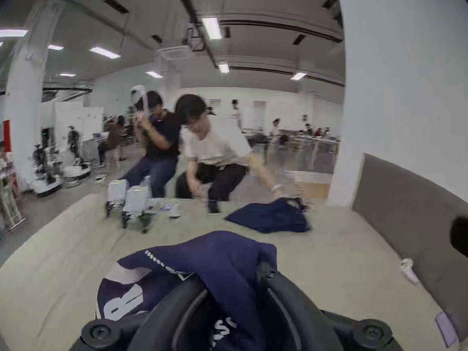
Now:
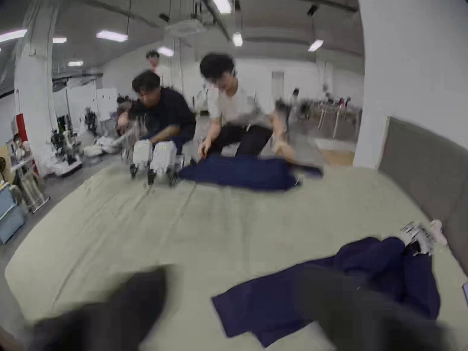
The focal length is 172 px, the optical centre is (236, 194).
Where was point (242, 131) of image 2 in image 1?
[216, 169]
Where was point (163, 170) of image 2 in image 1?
[137, 215]
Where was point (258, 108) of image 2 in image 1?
[231, 152]
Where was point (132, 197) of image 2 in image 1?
[107, 238]
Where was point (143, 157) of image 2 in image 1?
[118, 194]
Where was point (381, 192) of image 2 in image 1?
[354, 234]
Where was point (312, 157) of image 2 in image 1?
[288, 192]
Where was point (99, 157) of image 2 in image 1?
[77, 180]
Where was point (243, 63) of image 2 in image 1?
[227, 91]
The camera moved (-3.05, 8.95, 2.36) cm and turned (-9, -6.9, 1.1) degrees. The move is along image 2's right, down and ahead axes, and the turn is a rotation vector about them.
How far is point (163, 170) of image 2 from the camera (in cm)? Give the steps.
Match in image 1: (137, 215)
Lens distortion: too large to triangulate
Depth ≈ 72.5 cm
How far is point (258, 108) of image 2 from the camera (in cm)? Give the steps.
Match in image 1: (231, 152)
Lens distortion: too large to triangulate
Depth ≈ 105.2 cm
